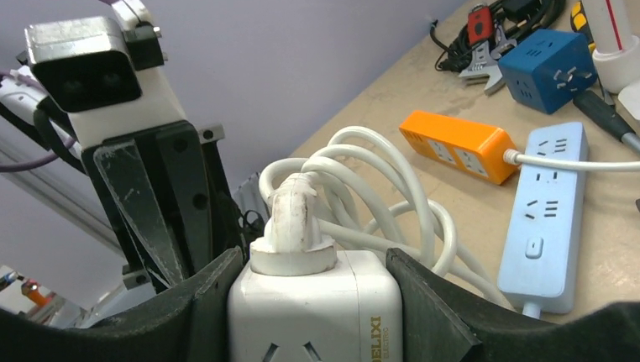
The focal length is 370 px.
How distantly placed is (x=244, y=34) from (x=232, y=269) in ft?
2.134

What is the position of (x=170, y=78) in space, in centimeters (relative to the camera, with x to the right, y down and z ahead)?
(-27.5, -18.9, 67.4)

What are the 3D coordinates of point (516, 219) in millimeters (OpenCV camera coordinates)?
(157, 31, 288)

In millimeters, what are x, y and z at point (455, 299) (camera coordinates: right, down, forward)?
(31, 27, 83)

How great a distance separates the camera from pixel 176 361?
6.9 centimetres

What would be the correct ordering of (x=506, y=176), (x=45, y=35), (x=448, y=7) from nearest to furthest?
1. (x=45, y=35)
2. (x=506, y=176)
3. (x=448, y=7)

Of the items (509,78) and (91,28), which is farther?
(509,78)

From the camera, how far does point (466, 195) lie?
37.8 cm

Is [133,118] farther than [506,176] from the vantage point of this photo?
No

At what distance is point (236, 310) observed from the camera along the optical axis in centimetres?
10.4

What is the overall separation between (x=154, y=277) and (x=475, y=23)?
59.2cm

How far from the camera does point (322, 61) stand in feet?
2.411

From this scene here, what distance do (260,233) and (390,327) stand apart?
1.617 ft

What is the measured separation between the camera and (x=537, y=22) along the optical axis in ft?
1.610

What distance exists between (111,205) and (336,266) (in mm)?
146

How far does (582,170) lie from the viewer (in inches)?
11.06

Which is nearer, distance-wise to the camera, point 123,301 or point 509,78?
point 509,78

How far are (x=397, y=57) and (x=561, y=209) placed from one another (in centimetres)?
57.8

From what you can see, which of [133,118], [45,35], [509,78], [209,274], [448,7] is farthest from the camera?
[448,7]

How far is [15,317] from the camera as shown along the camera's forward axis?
37mm

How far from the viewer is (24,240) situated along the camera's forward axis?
74.1cm

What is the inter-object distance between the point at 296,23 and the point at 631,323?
738 millimetres

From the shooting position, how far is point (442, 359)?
74mm
